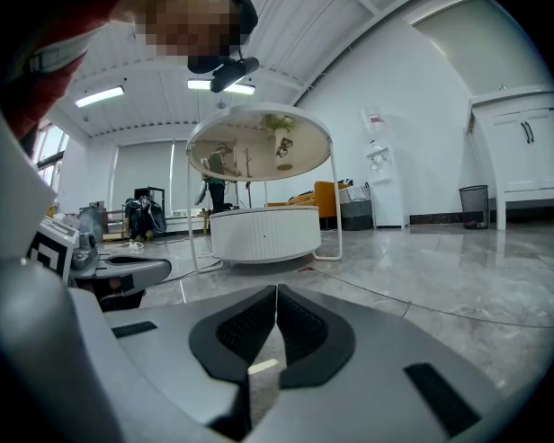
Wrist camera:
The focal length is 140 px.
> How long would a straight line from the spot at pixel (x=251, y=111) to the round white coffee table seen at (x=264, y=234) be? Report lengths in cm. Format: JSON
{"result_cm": 31}
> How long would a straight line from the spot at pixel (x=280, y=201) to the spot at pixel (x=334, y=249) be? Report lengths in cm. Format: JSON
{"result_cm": 300}
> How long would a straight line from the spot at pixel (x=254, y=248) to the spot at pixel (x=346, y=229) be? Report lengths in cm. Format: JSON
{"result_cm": 116}
